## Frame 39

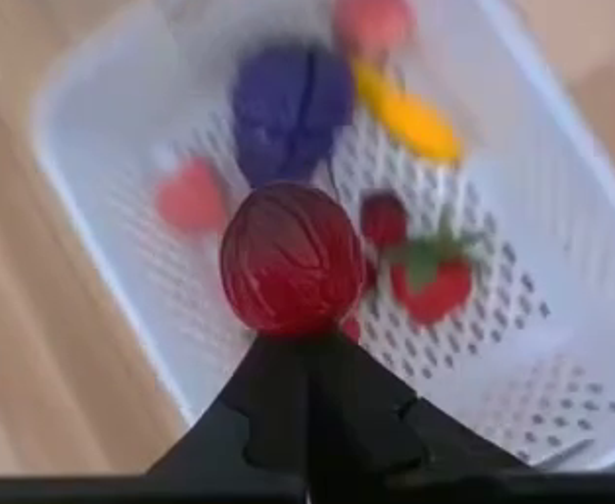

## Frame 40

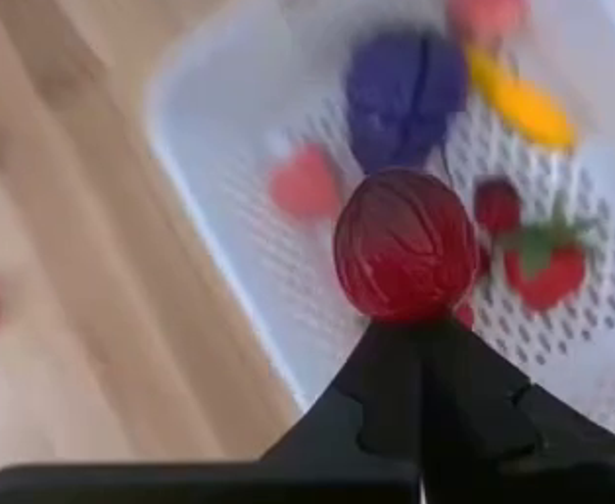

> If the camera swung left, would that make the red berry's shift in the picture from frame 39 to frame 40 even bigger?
yes
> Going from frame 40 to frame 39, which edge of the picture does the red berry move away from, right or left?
right
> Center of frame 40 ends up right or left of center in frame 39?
left
